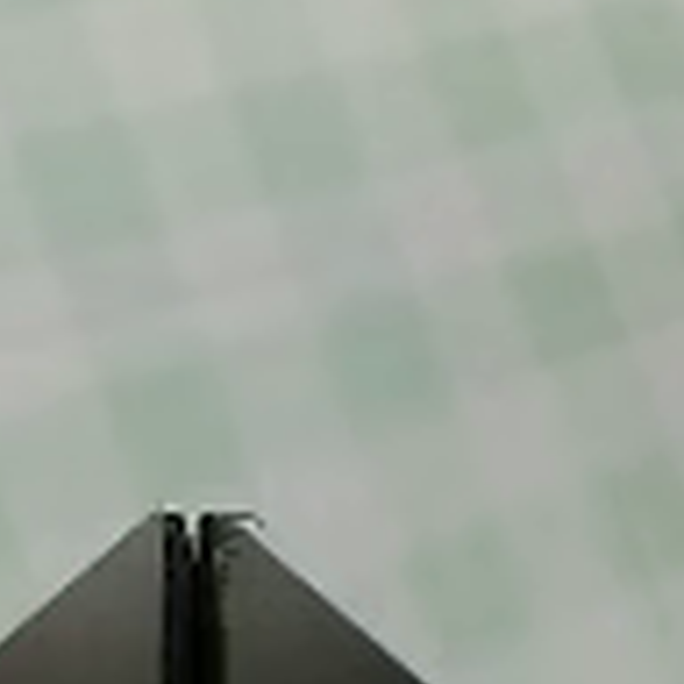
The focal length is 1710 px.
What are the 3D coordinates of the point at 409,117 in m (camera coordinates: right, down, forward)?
(0.023, -0.075, 0.575)

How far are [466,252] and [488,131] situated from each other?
47mm

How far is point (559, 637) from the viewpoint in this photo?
1.791ft

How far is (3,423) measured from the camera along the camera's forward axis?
48.2 cm

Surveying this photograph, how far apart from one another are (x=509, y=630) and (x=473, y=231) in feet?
0.431

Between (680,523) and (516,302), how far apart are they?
91 millimetres

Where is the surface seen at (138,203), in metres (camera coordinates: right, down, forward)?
(-0.062, -0.043, 0.521)

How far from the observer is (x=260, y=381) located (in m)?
0.523

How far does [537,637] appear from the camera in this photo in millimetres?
542

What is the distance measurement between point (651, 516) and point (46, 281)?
217mm

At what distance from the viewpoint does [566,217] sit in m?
0.593

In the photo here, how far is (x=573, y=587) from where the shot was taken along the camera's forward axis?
21.79 inches

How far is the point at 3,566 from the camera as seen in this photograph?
1.545 ft

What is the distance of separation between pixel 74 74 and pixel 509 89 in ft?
0.519

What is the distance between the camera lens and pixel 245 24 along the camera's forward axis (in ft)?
1.823

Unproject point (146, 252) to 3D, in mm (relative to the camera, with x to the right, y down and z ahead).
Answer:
(-59, -27, 517)

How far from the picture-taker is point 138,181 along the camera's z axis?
523mm

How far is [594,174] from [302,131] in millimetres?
112
